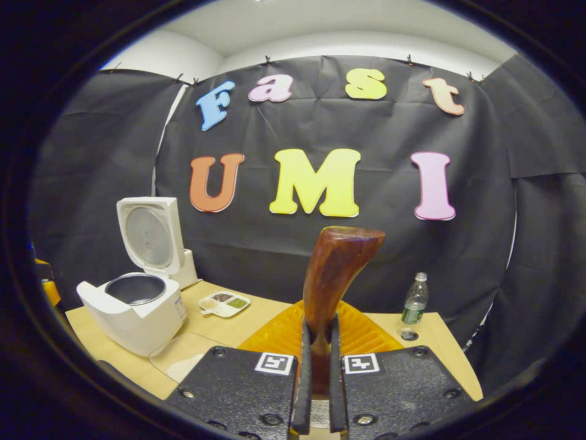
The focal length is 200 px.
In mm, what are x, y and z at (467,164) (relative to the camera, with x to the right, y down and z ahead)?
(666, -258, 493)

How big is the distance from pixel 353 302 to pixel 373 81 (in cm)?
111.6

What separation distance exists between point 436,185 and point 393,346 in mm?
705

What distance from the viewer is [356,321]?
9.8 centimetres

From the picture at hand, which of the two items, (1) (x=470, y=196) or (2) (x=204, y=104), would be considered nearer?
(1) (x=470, y=196)

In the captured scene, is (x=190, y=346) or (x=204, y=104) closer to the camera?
(x=190, y=346)

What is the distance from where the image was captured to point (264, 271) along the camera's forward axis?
773 mm

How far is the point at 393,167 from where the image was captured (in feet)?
2.037

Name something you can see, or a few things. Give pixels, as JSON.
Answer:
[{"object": "open cooker", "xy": [135, 305]}, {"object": "rice box", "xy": [180, 361]}]

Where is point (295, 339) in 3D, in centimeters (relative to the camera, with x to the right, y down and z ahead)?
(-0.1, 7.1, 8.5)

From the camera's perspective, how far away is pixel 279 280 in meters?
0.755

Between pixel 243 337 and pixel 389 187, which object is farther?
pixel 389 187

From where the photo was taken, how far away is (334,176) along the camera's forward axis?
27.38 inches

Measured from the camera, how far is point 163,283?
40.9cm

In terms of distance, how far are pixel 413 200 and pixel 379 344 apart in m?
0.663

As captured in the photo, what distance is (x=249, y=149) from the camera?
31.07 inches

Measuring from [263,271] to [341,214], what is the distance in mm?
407

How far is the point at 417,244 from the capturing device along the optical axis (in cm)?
58.7
